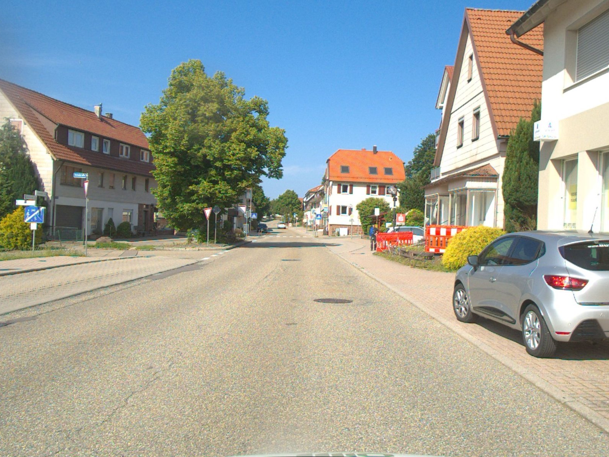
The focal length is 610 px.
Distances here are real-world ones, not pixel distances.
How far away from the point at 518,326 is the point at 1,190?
42330 mm

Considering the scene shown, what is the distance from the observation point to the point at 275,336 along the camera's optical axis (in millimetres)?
8624

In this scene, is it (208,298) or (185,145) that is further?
(185,145)

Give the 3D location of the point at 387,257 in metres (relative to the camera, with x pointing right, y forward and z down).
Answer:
(3.89, 28.72, 1.28)

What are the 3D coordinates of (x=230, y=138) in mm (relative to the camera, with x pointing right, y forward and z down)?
(-4869, 40216, -5581)

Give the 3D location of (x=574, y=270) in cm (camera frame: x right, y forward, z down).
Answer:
(294, 667, 43)

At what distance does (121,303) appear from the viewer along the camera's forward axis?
1209 cm

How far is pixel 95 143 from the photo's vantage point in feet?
165

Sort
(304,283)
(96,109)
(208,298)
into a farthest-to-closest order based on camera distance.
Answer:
(96,109) → (304,283) → (208,298)

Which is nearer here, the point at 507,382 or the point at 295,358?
the point at 507,382

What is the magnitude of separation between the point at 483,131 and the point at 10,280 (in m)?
18.6

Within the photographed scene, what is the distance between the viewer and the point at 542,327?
7.18 meters

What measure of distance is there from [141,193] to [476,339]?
172 ft

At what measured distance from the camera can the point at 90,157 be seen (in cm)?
4829

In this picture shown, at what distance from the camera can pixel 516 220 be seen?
20.4 metres

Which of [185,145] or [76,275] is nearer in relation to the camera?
[76,275]

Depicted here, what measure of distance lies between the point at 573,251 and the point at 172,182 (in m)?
35.5

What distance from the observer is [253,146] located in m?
44.0

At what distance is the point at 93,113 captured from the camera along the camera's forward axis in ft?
188

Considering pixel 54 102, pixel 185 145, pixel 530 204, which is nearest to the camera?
pixel 530 204

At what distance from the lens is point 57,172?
145 feet

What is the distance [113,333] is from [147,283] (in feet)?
25.5

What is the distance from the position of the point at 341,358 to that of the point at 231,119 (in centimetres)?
3897
